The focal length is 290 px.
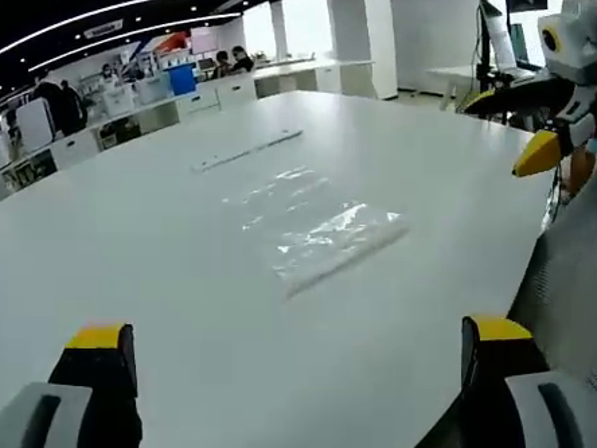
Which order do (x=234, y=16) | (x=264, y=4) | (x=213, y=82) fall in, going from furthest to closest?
(x=234, y=16), (x=264, y=4), (x=213, y=82)

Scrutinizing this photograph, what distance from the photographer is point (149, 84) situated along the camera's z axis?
2.10 meters

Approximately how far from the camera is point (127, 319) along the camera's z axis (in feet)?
0.83

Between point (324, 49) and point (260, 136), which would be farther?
point (324, 49)

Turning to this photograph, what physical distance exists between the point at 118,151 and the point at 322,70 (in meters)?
2.91

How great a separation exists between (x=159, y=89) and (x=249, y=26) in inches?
205.55

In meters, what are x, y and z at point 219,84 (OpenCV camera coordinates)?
(-0.761, -1.330, 2.418)

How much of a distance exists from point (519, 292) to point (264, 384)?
10.15 inches

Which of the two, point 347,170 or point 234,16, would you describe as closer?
point 347,170

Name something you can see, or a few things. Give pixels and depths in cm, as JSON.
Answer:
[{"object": "white counter", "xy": [125, 260], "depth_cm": 33.9}, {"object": "bag", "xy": [313, 222], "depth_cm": 37.3}]

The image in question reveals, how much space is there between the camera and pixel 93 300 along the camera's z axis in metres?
0.27

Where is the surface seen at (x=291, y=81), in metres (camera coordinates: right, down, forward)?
(-0.086, -1.733, 3.160)

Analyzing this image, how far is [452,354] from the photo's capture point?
19.0 cm

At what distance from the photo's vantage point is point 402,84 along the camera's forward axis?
4.52 metres

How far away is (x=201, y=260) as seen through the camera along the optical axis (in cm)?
33.0

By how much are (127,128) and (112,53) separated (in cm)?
297.9

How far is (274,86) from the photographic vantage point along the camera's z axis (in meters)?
3.11

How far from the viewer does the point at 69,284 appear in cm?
29.7
